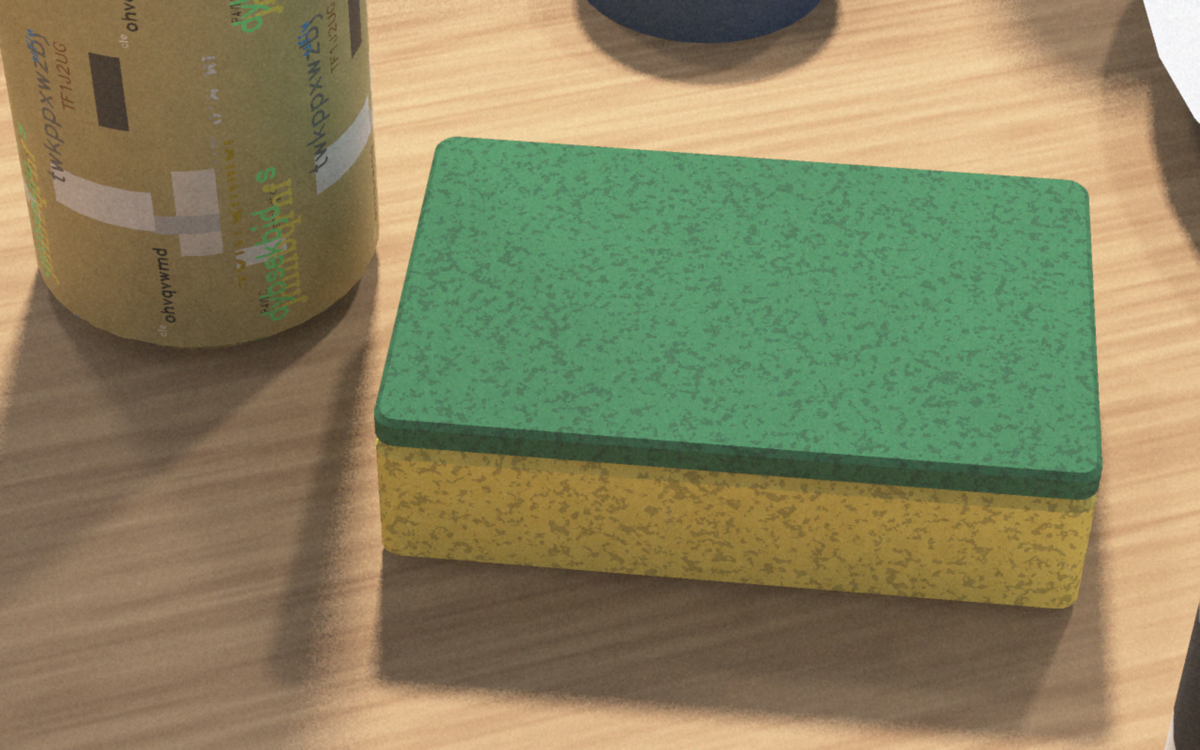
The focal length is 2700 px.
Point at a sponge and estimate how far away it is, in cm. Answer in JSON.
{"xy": [745, 372], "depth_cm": 43.3}
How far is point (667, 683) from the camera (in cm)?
42.7
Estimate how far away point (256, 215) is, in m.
0.458
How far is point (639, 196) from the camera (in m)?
0.465
